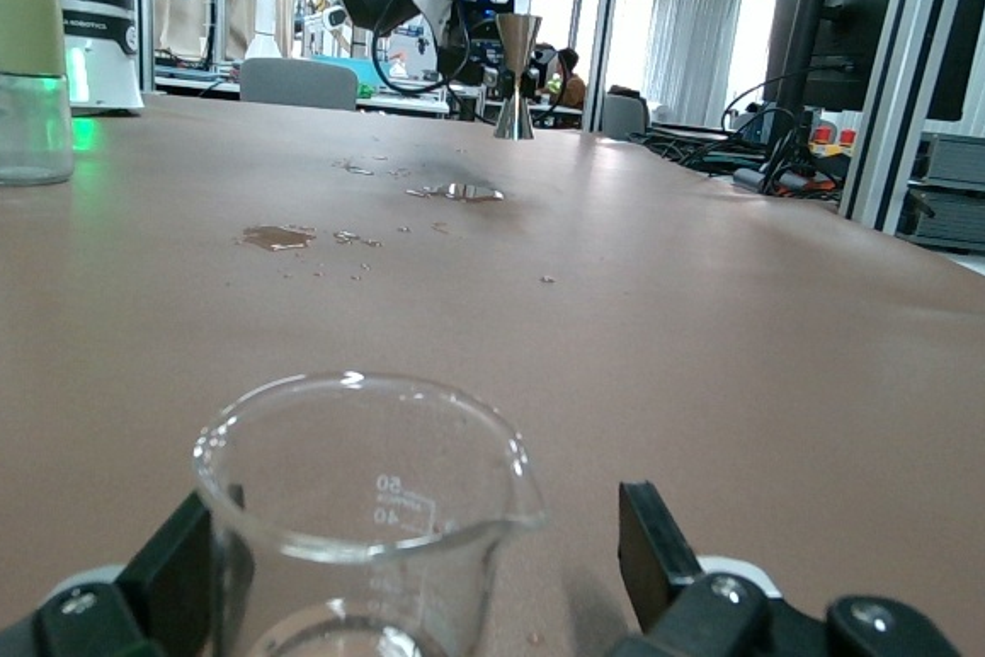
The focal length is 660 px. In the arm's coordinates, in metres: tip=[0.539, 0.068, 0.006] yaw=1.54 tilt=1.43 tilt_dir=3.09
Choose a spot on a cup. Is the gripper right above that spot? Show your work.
Cup: at (368, 496)
Going straight down, the gripper lands at: (426, 510)
Error right in the picture ~ -0.015 m
Error up in the picture ~ 0.001 m
Picture right, in the arm's axes = (cos(yaw), sin(yaw)) = (cos(1.54), sin(1.54)) = (0.031, 1.000)
Picture up, in the arm's axes = (-sin(yaw), cos(yaw)) = (-1.000, 0.031)
Move = error right * picture right + error up * picture up = -0.015 * (0.031, 1.000) + 0.001 * (-1.000, 0.031) = (-0.001, -0.015) m
Goal = tip + move = (0.539, 0.068) + (-0.001, -0.015) = (0.538, 0.053) m
Length of the move = sqrt((-0.001)**2 + (-0.015)**2) = 0.015 m
Lined up (within 0.02 m)? 0.015 < 0.02, so yes
